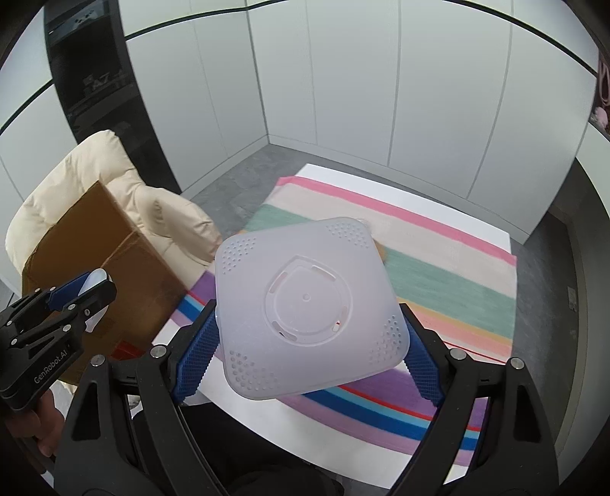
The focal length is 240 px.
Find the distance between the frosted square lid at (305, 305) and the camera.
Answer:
about 3.8 in
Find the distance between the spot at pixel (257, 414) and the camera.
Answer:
about 9.6 in
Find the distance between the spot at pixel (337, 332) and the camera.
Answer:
about 3.5 in
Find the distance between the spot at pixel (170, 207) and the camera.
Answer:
about 16.6 in
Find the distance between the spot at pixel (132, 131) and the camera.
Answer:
about 31.1 in
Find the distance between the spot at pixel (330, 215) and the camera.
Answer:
about 18.1 in
